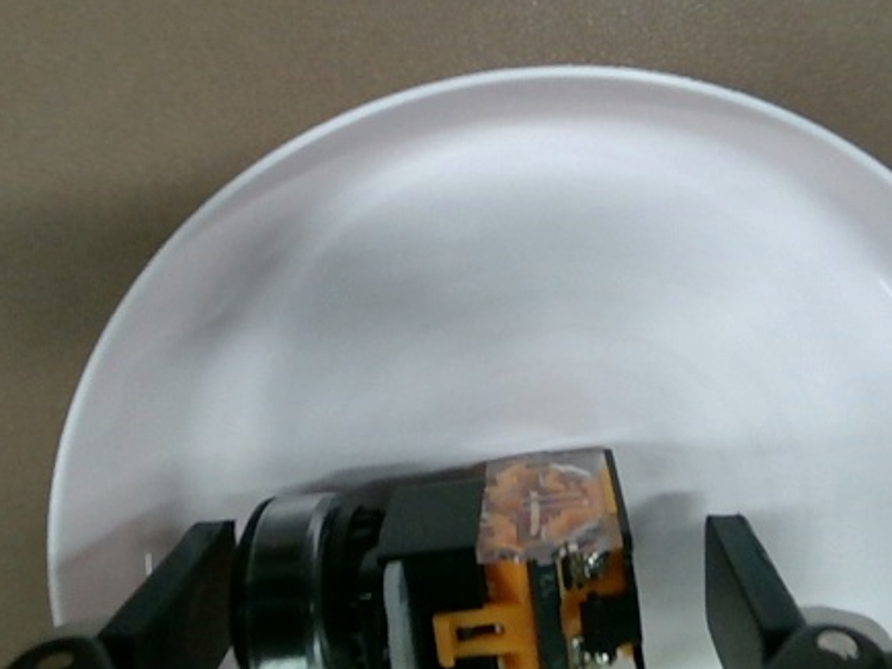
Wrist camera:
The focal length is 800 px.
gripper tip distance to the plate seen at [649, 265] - 6.7 cm.
